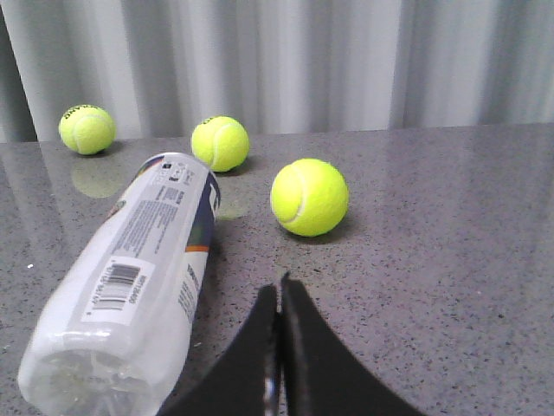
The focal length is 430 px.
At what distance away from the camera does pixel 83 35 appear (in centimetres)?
60.1

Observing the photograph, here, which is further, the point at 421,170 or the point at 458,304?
the point at 421,170

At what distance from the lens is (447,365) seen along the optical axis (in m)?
0.244

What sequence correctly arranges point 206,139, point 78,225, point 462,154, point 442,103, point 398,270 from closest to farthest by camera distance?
point 398,270 → point 78,225 → point 206,139 → point 462,154 → point 442,103

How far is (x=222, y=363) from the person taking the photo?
76 mm

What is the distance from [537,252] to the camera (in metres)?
0.343

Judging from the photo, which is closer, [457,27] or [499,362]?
[499,362]

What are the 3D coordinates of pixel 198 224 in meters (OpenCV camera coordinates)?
(-0.051, 0.018, 0.289)

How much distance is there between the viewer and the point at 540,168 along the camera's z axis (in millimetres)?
499

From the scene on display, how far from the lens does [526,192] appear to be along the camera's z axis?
44.3 cm

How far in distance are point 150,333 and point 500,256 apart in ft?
0.902

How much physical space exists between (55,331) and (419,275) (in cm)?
24.3

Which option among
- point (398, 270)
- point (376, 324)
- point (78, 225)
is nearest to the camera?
point (376, 324)

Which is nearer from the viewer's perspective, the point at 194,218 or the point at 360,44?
the point at 194,218

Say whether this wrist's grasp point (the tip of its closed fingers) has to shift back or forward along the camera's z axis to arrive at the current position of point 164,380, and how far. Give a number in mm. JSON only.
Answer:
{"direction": "forward", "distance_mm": 79}

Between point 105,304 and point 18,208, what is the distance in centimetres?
31.1

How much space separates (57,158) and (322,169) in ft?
1.310

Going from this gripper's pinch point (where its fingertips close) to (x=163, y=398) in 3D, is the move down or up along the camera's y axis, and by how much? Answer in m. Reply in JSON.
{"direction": "down", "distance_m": 0.060}

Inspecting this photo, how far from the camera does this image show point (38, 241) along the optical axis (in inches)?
14.99

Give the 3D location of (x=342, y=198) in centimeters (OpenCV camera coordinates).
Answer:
(5.7, 0.1, 35.6)

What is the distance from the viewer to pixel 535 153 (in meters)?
0.545

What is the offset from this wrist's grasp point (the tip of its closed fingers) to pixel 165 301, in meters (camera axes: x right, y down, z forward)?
(-0.057, 0.019, 0.097)

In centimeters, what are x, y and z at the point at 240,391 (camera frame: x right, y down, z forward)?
(-0.5, 3.0, 6.7)

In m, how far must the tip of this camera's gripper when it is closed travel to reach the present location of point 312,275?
0.210

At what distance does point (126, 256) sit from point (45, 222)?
0.236m

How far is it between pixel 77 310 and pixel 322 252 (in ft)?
0.665

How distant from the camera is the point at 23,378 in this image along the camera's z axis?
19.1 centimetres
